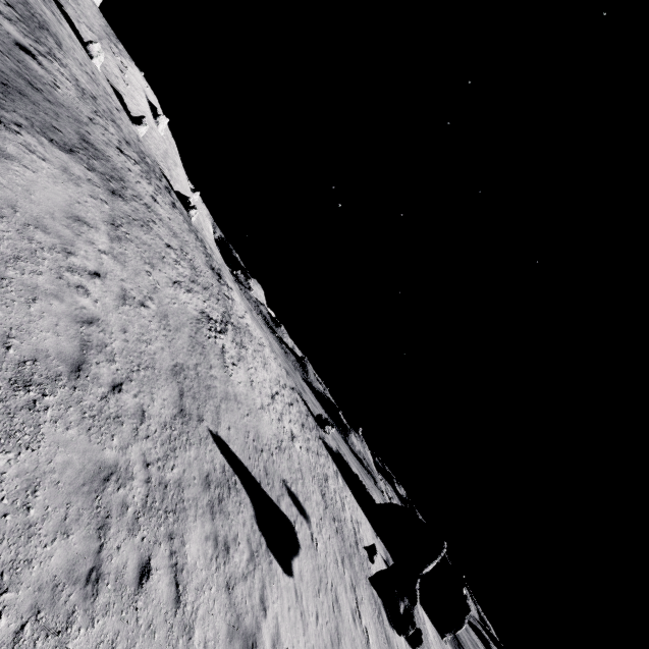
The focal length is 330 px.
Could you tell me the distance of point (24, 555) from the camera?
15.0 ft

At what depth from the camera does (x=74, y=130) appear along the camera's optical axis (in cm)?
1409

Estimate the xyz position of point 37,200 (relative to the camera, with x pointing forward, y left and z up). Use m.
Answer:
(9.06, 8.01, 3.46)

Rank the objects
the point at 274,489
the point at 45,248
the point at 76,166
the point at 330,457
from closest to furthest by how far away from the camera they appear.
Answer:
the point at 45,248 → the point at 76,166 → the point at 274,489 → the point at 330,457

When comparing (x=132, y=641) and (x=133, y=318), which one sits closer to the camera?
(x=132, y=641)

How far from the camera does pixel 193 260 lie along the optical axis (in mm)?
21400

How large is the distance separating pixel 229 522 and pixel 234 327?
14.9m

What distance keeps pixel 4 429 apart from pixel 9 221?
207 inches

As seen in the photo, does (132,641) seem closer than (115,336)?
Yes

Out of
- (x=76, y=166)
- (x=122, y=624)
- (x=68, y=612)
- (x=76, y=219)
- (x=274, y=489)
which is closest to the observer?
(x=68, y=612)

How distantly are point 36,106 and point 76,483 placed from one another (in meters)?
13.8

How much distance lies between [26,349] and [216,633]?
7.31 m

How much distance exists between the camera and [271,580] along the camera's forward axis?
1074 cm

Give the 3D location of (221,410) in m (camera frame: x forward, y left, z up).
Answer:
(14.00, 4.47, -3.68)

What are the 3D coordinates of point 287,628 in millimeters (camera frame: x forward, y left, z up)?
(10265, 1188, -9574)

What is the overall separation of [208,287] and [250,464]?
1191 centimetres

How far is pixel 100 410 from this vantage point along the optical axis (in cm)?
735

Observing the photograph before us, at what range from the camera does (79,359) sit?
24.7ft

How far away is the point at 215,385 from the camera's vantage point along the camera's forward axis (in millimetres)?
14645

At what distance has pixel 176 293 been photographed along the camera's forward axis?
51.5 feet

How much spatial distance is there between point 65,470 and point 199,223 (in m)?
80.8

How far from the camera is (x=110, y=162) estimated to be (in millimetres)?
16199
